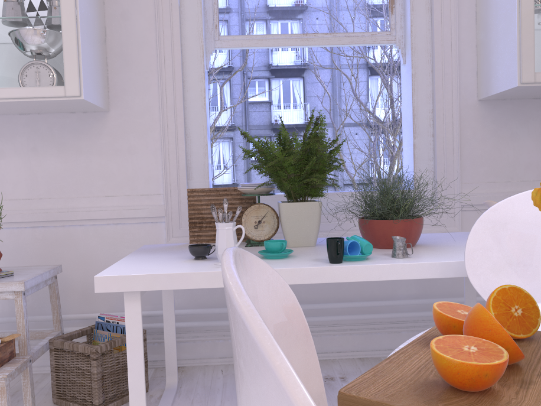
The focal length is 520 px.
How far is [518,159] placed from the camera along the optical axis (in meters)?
2.60

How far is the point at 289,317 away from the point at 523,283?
1.08 metres

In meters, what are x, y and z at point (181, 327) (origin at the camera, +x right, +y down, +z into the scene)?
(-0.43, 0.60, 2.51)

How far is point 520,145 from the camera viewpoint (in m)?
2.60

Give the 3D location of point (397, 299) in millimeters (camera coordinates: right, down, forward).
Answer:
(635, 480, 2611)

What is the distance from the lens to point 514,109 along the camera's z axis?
102 inches

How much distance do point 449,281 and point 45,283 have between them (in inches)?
74.3

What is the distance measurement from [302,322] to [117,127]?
7.17 feet

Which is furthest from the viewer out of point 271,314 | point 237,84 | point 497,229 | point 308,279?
point 237,84

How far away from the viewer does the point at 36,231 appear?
8.29 ft

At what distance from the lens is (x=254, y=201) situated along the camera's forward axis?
2245mm

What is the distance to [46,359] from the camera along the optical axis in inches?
99.9

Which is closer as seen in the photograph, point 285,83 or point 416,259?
point 416,259

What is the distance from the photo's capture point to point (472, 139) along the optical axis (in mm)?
2589

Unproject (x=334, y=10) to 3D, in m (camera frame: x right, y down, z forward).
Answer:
(0.33, -0.98, 2.68)

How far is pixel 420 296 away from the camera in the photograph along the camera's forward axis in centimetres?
262

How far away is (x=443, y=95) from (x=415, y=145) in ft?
0.90

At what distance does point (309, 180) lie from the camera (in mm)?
1930

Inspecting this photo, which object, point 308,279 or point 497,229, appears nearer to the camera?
point 497,229

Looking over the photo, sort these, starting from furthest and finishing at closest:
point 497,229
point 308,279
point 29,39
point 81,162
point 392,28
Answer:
point 392,28 → point 81,162 → point 29,39 → point 308,279 → point 497,229

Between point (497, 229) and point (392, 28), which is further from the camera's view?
point (392, 28)

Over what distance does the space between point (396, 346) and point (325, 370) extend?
42 centimetres

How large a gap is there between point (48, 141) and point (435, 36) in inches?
76.3
